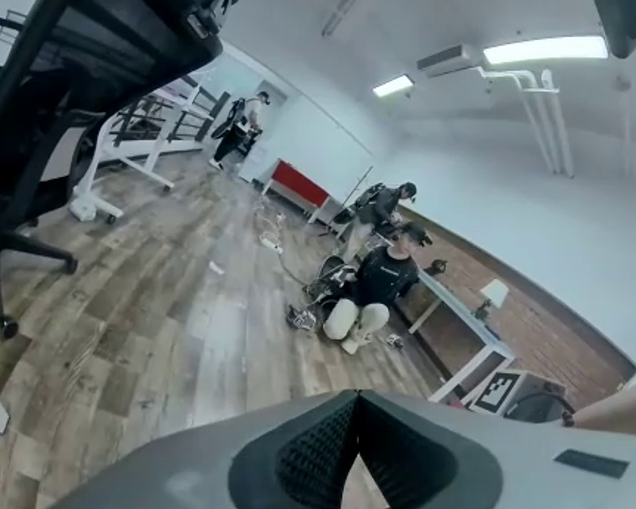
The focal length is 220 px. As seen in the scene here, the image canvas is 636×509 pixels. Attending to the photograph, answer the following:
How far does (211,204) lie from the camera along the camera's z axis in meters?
2.344

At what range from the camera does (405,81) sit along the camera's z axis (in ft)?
9.441

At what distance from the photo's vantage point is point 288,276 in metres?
2.004

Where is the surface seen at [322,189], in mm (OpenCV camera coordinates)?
(75, -1359, 4659)

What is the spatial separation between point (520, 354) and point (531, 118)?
242.0 cm

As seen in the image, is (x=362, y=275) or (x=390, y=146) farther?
(x=390, y=146)

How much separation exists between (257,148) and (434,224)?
3.641 meters

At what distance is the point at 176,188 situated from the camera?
2109 mm

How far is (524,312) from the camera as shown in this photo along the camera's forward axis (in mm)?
1627

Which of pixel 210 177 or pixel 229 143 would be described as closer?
pixel 210 177

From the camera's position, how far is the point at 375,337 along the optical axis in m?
1.974

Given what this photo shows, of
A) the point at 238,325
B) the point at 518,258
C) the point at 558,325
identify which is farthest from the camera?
the point at 518,258

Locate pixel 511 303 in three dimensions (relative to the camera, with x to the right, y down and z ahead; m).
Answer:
(2.017, 0.470, 1.791)

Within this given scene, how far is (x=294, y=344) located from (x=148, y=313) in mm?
775

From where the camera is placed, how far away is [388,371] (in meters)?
1.559

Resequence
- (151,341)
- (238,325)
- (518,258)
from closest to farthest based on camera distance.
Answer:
(151,341), (238,325), (518,258)

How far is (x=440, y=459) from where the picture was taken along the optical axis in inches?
1.87

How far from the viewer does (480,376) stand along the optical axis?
167.7 centimetres

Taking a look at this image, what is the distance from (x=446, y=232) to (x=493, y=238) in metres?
0.812

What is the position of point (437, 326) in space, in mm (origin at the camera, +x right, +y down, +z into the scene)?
(1473, 885, 2424)

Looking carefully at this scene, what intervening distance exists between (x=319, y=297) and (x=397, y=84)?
358.0 cm

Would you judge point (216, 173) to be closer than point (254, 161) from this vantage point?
Yes

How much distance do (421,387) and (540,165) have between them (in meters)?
3.053
